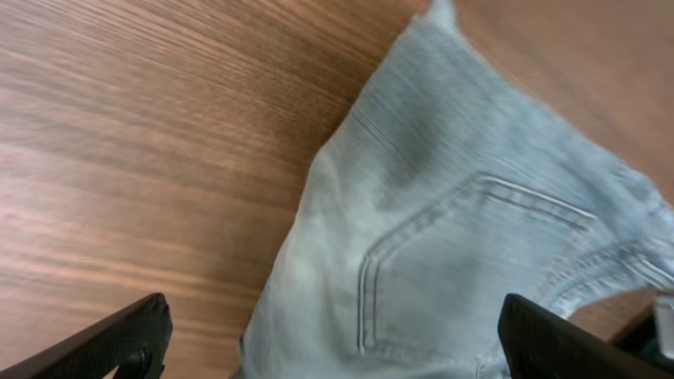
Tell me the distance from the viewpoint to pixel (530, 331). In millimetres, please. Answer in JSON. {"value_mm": 81}
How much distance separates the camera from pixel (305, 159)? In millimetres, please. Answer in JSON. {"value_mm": 178}
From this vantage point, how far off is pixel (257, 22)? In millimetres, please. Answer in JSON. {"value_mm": 144}
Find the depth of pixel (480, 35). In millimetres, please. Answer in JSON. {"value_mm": 184}
